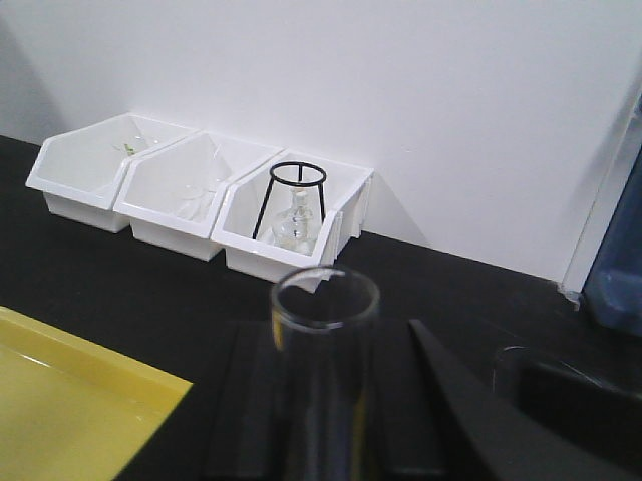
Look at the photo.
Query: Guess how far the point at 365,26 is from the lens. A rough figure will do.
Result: 72cm
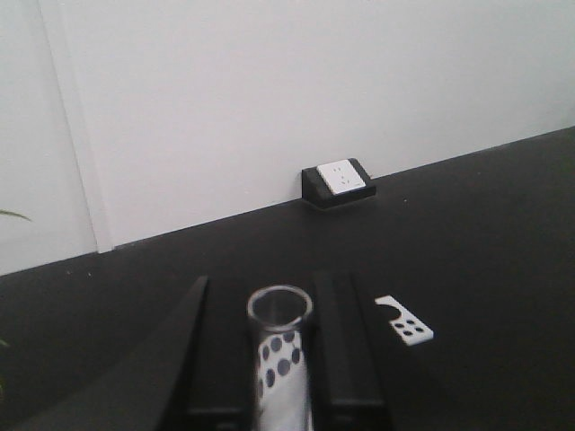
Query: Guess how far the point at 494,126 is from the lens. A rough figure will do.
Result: 128cm
